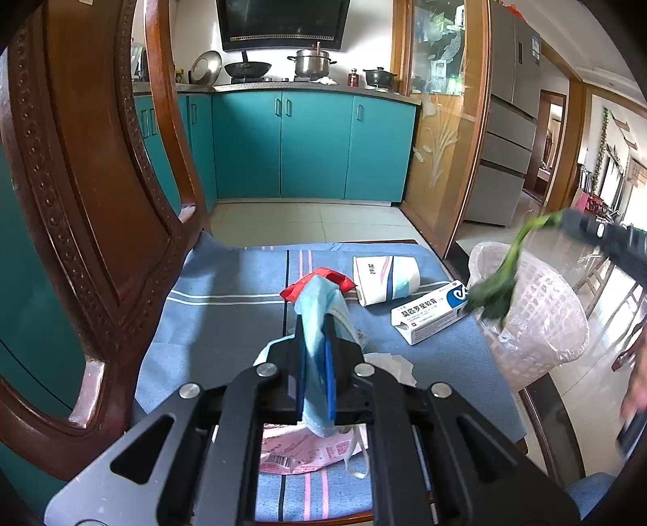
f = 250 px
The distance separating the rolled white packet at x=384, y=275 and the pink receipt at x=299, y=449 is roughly 24 cm.
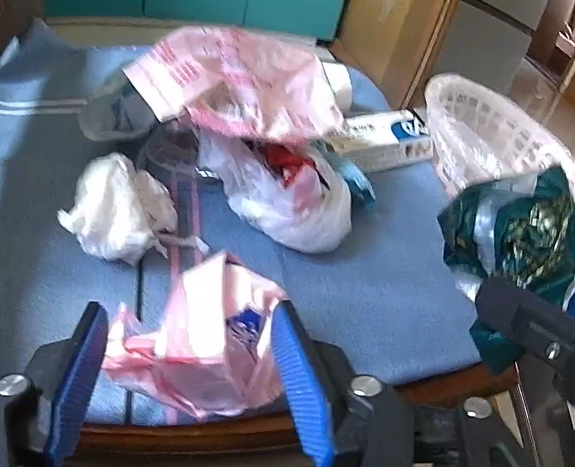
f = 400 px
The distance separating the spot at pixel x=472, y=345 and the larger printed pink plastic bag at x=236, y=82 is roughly 23 cm.
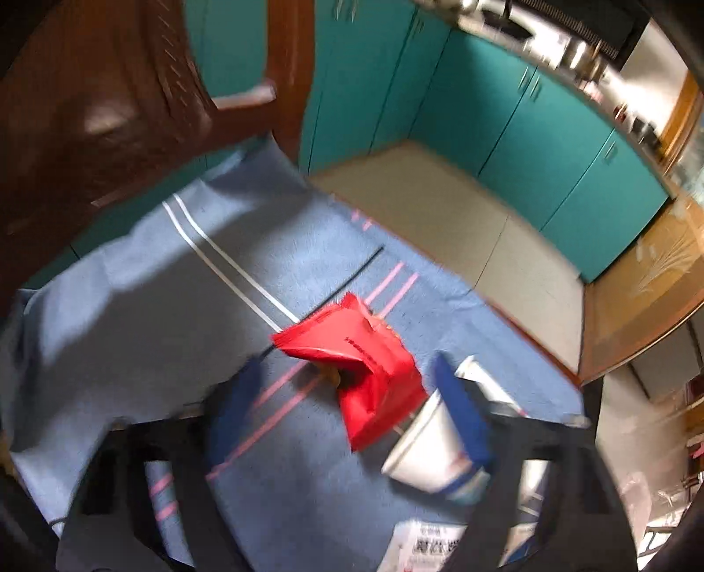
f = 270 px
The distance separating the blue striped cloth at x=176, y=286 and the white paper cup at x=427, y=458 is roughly 20 cm.
